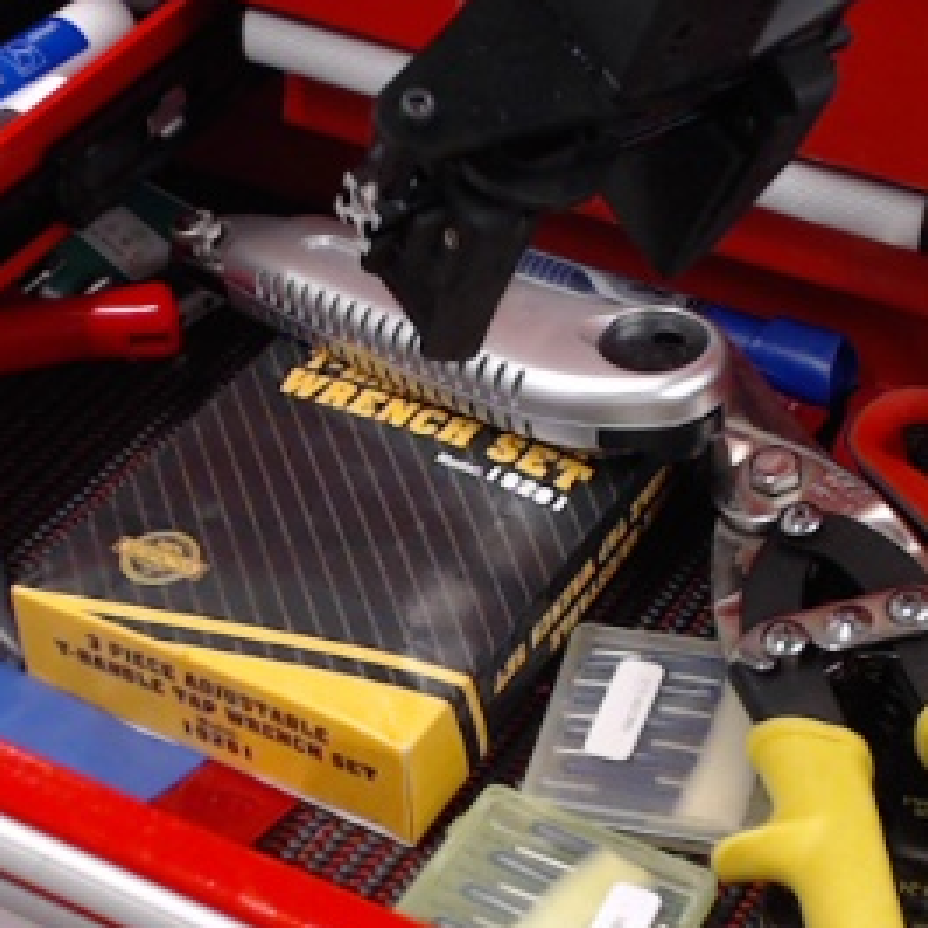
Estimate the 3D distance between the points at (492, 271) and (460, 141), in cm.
2.9
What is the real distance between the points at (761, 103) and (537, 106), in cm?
5.6
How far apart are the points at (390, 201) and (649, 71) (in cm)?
4.4
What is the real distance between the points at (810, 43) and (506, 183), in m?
0.065
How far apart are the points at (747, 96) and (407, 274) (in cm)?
6.5
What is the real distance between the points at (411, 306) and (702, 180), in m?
0.058
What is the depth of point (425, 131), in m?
0.312
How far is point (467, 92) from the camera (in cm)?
31.7
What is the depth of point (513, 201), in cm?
33.0
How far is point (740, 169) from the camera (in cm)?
37.1
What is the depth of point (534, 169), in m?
0.338
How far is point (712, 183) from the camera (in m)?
0.380
